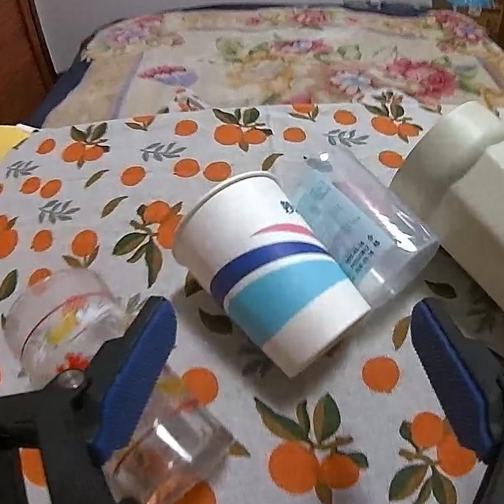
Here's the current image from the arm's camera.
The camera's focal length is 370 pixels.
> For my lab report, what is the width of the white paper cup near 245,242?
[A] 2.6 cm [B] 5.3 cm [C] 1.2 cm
B
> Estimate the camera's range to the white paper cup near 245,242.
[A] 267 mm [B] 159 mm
B
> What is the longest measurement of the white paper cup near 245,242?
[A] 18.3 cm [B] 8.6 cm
B
